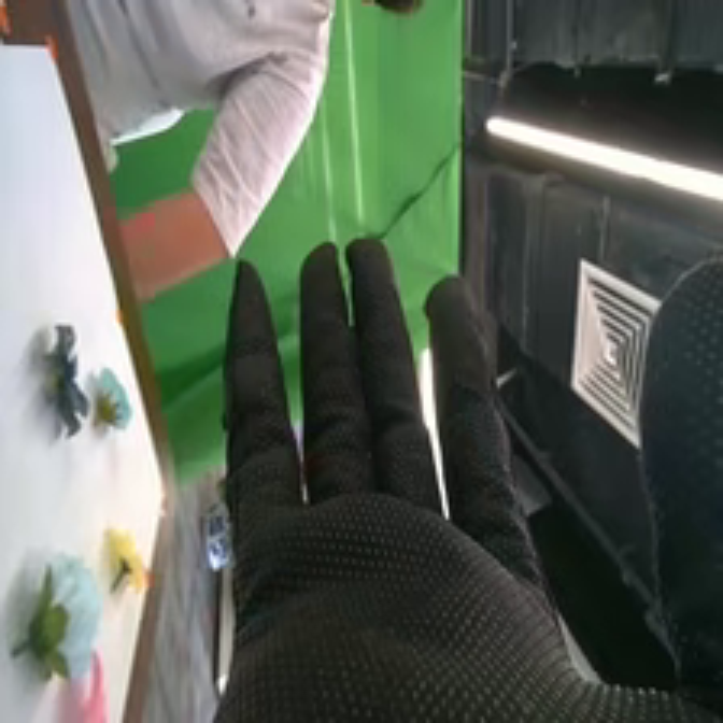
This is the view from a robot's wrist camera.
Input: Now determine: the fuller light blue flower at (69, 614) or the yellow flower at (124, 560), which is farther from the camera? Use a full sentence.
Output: Between the fuller light blue flower at (69, 614) and the yellow flower at (124, 560), the greater distance from the camera belongs to the yellow flower.
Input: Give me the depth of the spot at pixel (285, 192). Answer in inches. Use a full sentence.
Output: From the lens, the spot at pixel (285, 192) is about 48 in away.
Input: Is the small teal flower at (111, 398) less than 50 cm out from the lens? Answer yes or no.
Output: Yes.
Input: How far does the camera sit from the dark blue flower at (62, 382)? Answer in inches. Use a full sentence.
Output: The camera is separated from the dark blue flower at (62, 382) by 10 in.
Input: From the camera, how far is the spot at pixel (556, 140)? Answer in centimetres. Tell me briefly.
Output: The depth of the spot at pixel (556, 140) is 172 cm.
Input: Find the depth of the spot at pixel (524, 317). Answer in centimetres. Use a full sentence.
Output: In camera coordinates, the spot at pixel (524, 317) has a depth of 212 cm.
